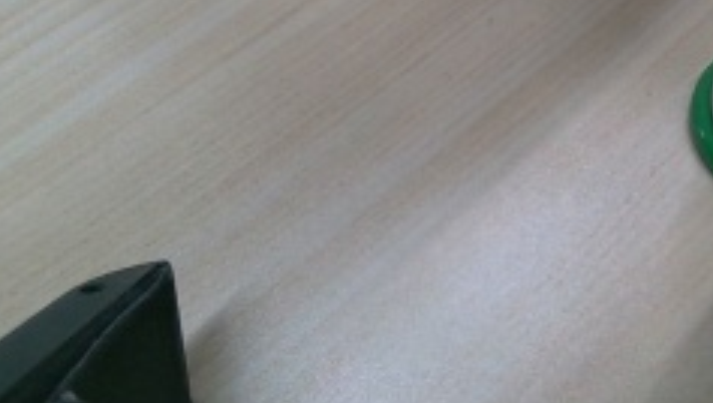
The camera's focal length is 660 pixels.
Comparing how far point <651, 389> and point <58, 190> are from the camera, the nearer is point <651, 389>.
Seen from the camera, point <82, 272> lies at a depth of 0.112 m.
distance from point <58, 190> to point <561, 175> is roughly 0.088 m
